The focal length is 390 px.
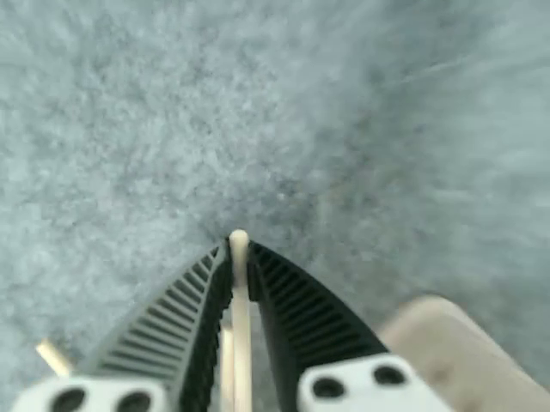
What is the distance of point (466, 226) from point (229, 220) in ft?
0.279

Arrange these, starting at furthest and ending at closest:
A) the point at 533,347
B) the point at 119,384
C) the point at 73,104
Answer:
the point at 533,347
the point at 73,104
the point at 119,384

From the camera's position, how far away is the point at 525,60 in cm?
12.6

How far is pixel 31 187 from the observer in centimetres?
12.0

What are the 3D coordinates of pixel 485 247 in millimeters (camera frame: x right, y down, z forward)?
(80, 14, 147)

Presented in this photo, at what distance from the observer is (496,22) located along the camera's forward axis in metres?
0.121

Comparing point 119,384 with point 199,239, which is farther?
point 199,239

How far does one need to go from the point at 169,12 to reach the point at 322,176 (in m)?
0.067

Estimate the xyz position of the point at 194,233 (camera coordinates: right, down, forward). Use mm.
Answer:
(-27, 8, 131)

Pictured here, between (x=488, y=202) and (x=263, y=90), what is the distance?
0.089m

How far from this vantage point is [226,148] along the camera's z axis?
0.124 meters

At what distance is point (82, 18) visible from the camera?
0.108 meters

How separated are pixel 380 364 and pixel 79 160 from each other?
0.102 m

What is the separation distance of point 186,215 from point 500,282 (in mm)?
123

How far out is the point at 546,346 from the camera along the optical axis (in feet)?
0.545

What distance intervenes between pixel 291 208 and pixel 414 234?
4.5cm

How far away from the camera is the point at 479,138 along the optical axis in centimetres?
13.0

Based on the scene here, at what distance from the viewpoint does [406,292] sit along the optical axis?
146 mm

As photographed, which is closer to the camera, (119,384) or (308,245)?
(119,384)

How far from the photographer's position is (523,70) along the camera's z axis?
0.127m

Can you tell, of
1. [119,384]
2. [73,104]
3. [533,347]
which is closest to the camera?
[119,384]

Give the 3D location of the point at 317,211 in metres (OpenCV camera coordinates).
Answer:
(0.015, 0.001, 0.132)
